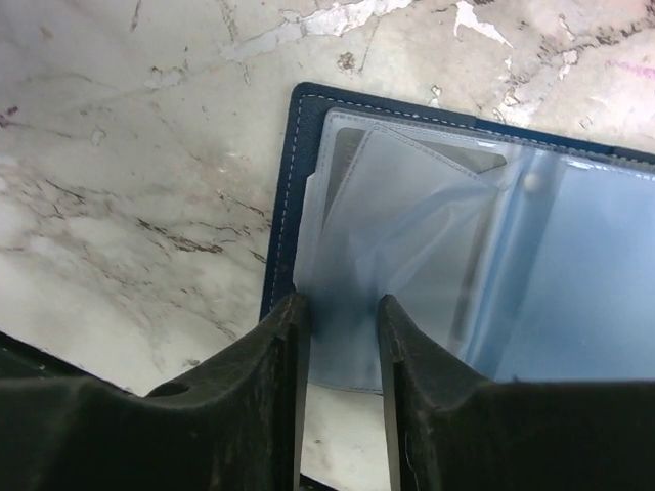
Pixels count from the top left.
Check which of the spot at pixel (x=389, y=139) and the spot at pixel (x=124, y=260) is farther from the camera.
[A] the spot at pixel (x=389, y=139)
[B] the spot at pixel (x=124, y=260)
B
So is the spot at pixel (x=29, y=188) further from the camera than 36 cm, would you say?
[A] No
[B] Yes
A
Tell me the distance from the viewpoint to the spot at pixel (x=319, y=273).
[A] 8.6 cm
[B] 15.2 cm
B
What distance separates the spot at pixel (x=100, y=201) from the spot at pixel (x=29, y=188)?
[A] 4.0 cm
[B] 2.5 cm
B
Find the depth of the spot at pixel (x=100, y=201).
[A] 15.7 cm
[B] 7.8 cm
A
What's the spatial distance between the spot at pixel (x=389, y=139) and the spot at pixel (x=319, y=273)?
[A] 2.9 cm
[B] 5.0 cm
B
